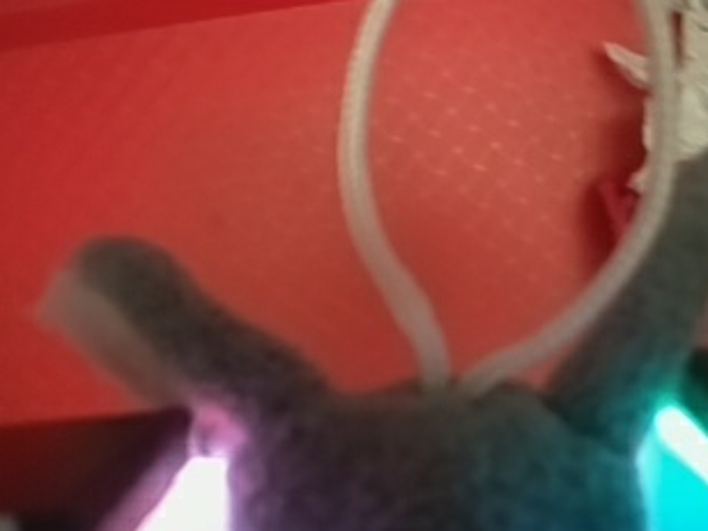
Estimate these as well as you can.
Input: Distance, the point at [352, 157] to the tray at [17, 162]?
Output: 0.100 m
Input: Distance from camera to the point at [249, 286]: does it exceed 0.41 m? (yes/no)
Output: no
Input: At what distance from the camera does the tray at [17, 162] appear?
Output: 0.232 m
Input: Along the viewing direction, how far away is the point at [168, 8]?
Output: 0.215 m
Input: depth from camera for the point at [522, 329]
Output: 0.225 m
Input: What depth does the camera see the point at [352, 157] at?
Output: 0.223 m
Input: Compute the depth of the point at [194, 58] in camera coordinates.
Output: 0.223 m
